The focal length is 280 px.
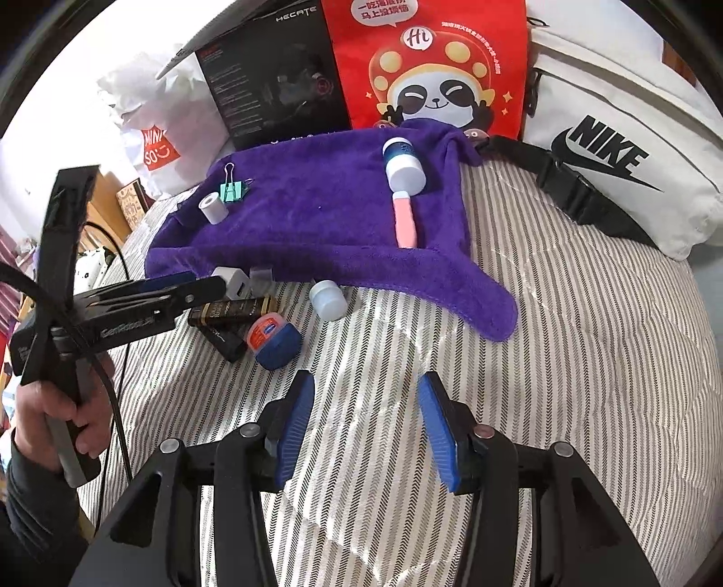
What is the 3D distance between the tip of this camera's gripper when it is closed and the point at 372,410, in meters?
0.04

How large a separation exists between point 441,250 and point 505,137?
237mm

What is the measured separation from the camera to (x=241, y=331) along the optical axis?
0.21 metres

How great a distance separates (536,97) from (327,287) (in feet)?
1.10

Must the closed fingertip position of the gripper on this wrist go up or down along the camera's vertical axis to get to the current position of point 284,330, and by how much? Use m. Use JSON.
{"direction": "up", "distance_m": 0.020}

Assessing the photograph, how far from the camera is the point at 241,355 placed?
20.1 centimetres

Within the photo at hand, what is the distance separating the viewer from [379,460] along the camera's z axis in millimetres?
147

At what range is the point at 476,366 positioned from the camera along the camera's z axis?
167mm

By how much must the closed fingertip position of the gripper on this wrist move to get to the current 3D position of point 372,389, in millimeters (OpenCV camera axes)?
(2, 17, 42)

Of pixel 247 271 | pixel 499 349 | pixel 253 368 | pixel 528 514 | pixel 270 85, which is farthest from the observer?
pixel 270 85

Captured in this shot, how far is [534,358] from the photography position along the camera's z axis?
16.1cm

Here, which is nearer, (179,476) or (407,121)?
(179,476)

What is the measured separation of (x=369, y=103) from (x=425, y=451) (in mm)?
372

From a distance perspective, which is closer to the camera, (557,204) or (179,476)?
(179,476)

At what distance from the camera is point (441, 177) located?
0.27 metres

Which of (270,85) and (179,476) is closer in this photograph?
(179,476)

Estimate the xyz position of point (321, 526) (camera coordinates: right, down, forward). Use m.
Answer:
(-0.027, 0.132, 0.127)

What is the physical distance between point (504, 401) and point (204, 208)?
0.36 m

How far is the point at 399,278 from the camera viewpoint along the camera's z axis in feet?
0.63

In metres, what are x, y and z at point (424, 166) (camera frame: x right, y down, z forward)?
(0.064, -0.157, 0.279)

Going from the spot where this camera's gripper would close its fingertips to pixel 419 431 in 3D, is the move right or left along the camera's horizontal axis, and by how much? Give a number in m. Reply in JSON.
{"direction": "right", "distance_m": 0.030}

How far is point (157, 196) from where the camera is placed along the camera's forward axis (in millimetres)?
409

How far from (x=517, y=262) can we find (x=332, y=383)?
173 mm

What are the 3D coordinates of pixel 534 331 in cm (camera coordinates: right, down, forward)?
(11.8, 1.8, 17.0)

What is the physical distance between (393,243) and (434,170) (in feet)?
0.39

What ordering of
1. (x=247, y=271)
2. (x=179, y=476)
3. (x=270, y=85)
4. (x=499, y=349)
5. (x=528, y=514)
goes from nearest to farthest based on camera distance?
(x=179, y=476) < (x=528, y=514) < (x=499, y=349) < (x=247, y=271) < (x=270, y=85)

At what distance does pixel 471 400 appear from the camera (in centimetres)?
15.6
